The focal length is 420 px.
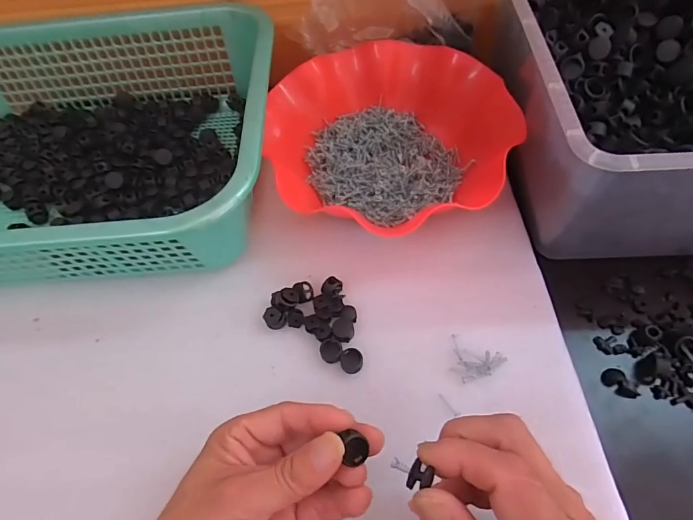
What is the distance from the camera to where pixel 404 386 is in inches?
12.16

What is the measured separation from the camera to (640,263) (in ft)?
1.175

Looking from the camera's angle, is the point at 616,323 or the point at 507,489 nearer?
the point at 507,489

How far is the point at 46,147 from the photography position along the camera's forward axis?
17.68 inches

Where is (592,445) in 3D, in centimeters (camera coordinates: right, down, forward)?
(16.2, 12.2, 27.8)

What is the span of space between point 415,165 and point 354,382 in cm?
19.7

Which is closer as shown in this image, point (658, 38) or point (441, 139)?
point (658, 38)

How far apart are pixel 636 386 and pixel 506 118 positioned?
0.233 m

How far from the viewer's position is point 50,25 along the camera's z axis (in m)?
0.444

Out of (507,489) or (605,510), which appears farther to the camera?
(605,510)

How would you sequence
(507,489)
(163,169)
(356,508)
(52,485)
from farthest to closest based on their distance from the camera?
(163,169), (52,485), (356,508), (507,489)

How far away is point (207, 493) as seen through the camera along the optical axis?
0.214 meters

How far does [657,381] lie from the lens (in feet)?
1.013

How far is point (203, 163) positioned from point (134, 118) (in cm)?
12.9

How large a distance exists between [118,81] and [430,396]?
18.59 inches

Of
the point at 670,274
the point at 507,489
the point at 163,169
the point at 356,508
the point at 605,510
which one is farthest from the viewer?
the point at 163,169

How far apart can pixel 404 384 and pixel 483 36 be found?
1.221ft

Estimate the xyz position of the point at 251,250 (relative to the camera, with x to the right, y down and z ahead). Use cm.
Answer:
(-8.5, -0.9, 38.1)

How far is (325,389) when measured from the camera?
31.5cm

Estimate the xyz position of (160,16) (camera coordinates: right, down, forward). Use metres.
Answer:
(-0.191, -0.250, 0.435)

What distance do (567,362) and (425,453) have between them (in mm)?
165

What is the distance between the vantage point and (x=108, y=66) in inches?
18.47

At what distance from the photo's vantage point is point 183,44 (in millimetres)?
454
